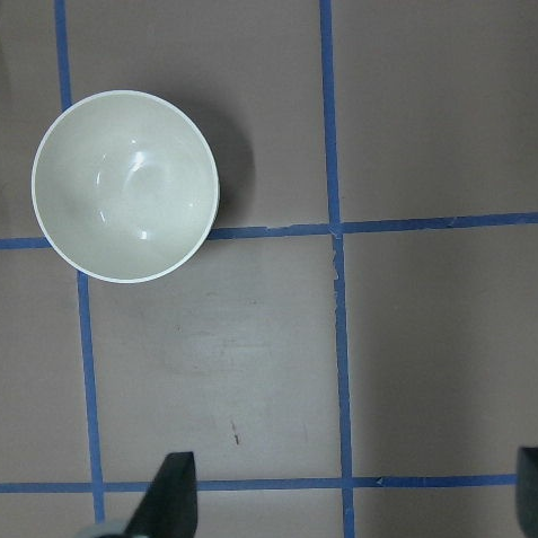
Project the fingertip-to-bowl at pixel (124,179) vector onto the approach axis: how long is it?
a: 8.3 cm b: 64.2 cm c: 16.5 cm d: 32.5 cm
d: 32.5 cm
Tell me the sideways offset of the bowl relative to the end effector.
a: 18.2 cm right b: 18.2 cm left
b: 18.2 cm left
